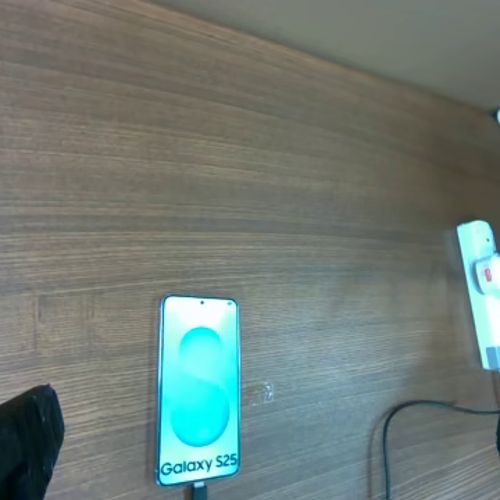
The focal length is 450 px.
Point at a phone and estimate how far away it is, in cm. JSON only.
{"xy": [197, 377], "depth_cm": 36.8}
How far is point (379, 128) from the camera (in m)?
0.594
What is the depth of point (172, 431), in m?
0.346
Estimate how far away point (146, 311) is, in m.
0.364
